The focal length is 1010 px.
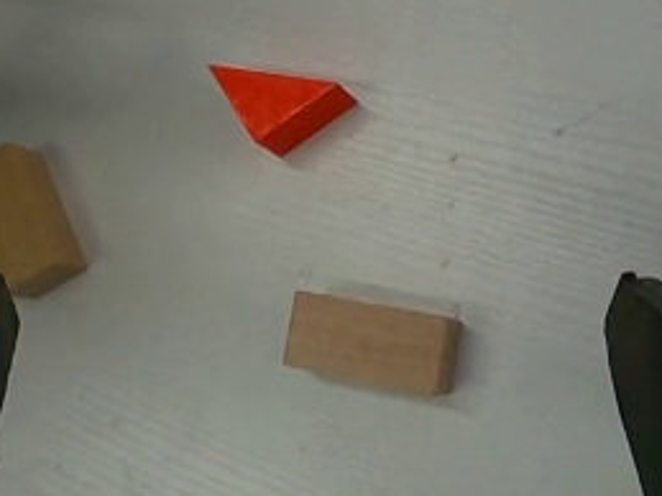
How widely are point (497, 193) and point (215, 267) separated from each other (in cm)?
10.1

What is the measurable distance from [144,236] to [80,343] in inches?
1.78

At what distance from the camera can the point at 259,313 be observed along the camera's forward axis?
0.35 meters

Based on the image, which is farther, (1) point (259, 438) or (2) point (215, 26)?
(2) point (215, 26)

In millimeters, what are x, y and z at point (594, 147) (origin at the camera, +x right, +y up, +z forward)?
(85, 33, 325)

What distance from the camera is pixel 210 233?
358 mm

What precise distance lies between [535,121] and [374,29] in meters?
0.07

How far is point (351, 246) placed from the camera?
0.34 metres

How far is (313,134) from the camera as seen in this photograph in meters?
0.35

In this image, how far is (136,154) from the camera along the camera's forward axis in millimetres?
370

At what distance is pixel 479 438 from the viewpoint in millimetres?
325

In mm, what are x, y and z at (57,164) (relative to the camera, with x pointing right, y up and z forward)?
(-104, 32, 379)

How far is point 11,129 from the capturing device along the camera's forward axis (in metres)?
0.39

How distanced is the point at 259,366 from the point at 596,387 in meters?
0.11

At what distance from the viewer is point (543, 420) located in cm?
32.0

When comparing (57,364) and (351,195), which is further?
(57,364)

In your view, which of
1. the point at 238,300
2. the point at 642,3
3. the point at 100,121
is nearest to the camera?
the point at 642,3

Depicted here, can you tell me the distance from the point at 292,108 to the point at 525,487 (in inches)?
5.49

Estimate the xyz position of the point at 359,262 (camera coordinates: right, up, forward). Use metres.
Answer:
(0.009, -0.004, 0.342)

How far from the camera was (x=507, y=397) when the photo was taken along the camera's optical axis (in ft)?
1.06

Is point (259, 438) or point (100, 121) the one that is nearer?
point (259, 438)

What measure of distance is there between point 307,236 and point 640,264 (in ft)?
0.36

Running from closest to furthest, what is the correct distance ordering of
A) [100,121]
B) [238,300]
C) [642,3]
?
[642,3]
[238,300]
[100,121]
